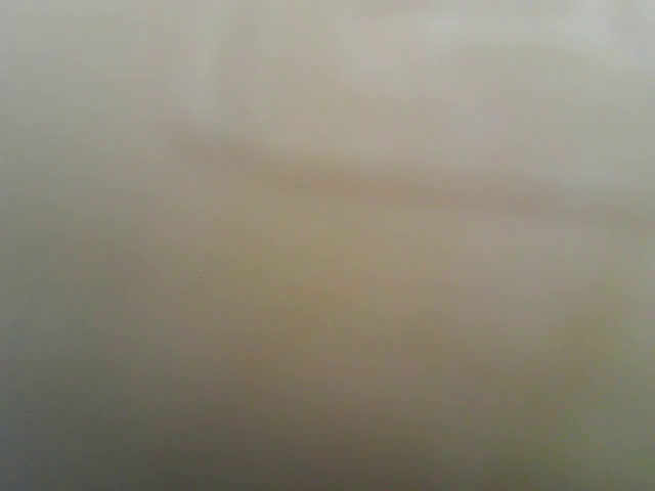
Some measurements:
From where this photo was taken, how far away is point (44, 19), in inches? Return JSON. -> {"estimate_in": 6.9}
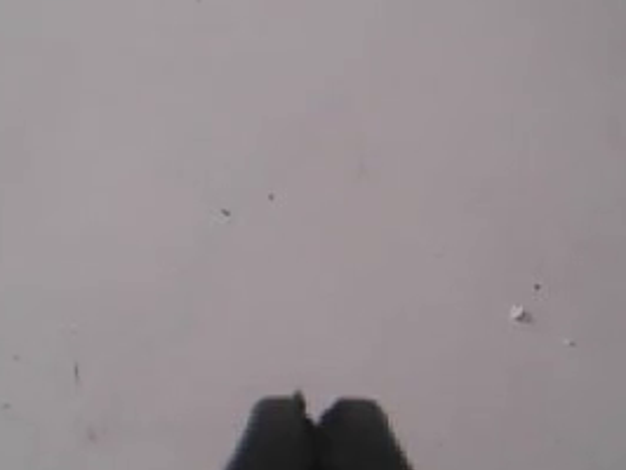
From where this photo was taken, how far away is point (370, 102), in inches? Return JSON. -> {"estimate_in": 14.8}
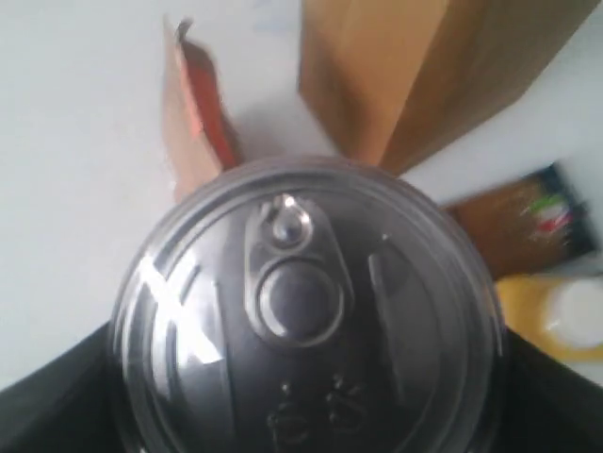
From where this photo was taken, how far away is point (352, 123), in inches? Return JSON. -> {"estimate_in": 16.1}
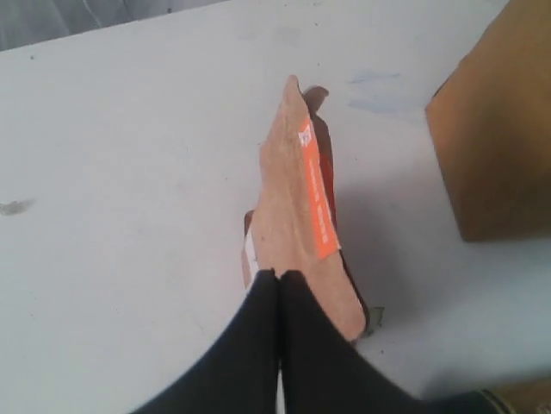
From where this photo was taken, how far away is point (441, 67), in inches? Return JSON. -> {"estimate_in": 17.6}
